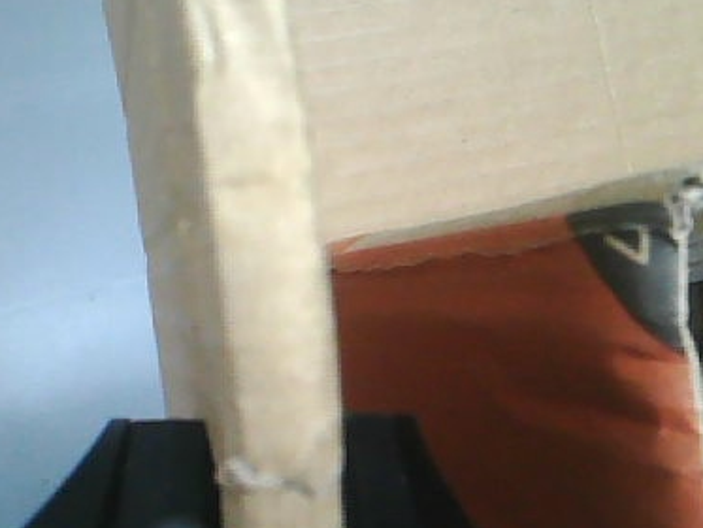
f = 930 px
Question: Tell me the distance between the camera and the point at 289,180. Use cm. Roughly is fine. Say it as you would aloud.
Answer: Eleven centimetres

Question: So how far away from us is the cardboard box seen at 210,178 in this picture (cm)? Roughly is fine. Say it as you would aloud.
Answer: Eleven centimetres

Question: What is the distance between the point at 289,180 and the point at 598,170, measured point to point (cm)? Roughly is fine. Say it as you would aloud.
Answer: Twenty-one centimetres

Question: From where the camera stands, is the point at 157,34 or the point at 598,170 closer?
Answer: The point at 157,34

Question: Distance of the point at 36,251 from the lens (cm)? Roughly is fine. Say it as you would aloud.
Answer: One hundred thirty-eight centimetres

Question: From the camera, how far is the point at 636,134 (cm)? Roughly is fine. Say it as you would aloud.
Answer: Thirty-one centimetres

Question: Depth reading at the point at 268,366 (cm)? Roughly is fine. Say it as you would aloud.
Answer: Ten centimetres

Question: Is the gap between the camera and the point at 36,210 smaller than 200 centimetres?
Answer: Yes

